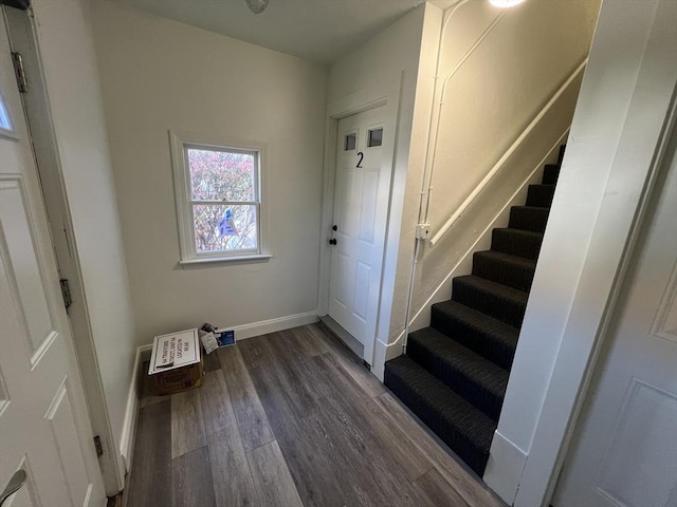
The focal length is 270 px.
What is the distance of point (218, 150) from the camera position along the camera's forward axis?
2195 millimetres

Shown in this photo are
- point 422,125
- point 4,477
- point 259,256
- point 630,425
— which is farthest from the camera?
point 259,256

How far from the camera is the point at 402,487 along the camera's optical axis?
4.55 feet

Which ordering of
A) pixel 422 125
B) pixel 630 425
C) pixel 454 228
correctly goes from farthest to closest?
pixel 454 228 > pixel 422 125 > pixel 630 425

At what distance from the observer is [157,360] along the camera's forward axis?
1.91 m

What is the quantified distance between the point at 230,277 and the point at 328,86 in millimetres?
1976

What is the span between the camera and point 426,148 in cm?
176

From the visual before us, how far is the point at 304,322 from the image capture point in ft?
9.55

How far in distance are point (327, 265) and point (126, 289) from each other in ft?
5.52

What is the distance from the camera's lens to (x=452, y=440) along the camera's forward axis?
1.57m

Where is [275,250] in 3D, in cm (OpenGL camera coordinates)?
(-61, 3, -258)

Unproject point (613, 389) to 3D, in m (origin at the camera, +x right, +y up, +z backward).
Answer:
(1.06, -0.53, -1.03)

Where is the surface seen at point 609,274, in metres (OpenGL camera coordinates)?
(0.99, -0.08, -0.97)

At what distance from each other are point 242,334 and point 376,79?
2457 mm

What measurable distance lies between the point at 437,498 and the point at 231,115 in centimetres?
282

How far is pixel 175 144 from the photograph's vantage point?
1979 mm

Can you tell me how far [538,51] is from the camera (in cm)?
211

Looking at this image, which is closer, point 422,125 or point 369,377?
point 422,125

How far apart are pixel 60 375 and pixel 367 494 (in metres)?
1.43

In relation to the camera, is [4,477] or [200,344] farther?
[200,344]

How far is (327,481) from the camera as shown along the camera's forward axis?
1.40 m

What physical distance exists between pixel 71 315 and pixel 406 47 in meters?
2.20
